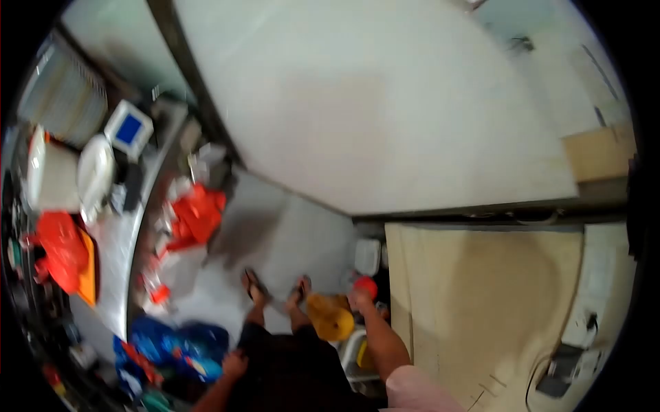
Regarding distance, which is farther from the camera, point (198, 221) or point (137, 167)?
point (198, 221)

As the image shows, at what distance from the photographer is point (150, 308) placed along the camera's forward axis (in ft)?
1.736

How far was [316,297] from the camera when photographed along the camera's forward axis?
127.7 cm

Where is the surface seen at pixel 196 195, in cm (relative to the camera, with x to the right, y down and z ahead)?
(-43.1, -4.4, 63.7)

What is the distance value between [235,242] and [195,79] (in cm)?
107.2

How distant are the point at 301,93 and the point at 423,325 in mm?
1012

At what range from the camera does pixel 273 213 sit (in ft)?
4.208

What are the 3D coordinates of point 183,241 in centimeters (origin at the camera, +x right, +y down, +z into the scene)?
(-48.8, 11.9, 62.8)

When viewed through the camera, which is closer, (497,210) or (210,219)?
(497,210)

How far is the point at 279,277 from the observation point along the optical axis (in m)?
1.250

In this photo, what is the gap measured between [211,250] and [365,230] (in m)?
1.033

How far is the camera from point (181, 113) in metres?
0.463

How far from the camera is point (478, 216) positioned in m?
0.425

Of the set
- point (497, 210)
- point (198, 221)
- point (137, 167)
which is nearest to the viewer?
point (497, 210)

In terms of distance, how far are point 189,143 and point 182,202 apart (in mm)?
198

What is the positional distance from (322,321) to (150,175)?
1134 millimetres

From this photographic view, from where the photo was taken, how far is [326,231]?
1.389 m

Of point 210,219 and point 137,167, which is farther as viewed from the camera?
point 210,219

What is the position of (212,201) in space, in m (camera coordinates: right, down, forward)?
(-0.406, -0.023, 0.715)

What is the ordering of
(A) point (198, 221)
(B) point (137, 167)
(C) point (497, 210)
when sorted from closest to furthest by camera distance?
(C) point (497, 210), (B) point (137, 167), (A) point (198, 221)

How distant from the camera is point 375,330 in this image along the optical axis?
1.625ft

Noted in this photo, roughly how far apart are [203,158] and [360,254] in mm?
936

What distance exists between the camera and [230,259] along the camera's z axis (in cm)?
123.5
